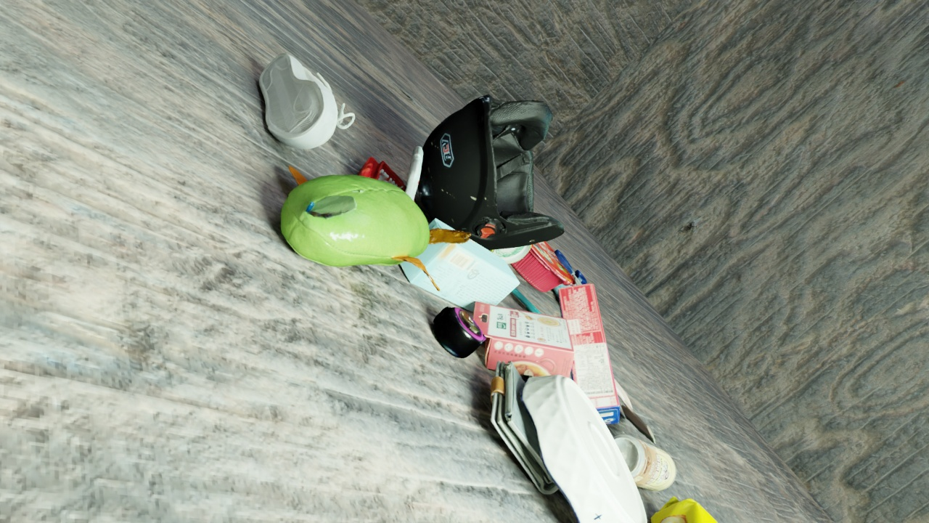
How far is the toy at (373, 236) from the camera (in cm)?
71.0
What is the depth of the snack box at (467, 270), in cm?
88.1
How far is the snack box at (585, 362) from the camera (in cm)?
95.3
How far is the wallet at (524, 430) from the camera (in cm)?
71.1
